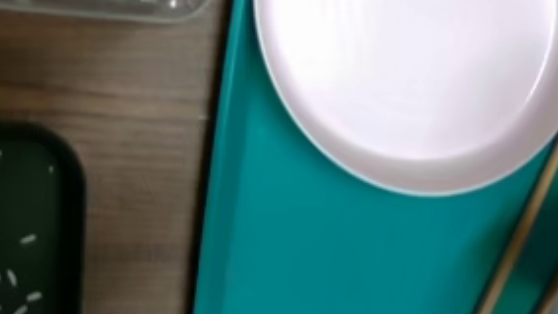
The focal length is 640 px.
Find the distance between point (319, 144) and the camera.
Approx. 30.2 cm.

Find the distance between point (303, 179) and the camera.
Approx. 31.6 cm.

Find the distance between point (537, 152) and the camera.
Approx. 33.0 cm.

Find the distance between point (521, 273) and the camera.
Approx. 35.6 cm.

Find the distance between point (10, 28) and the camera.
Approx. 27.8 cm.

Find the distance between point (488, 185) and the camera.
Approx. 34.4 cm.

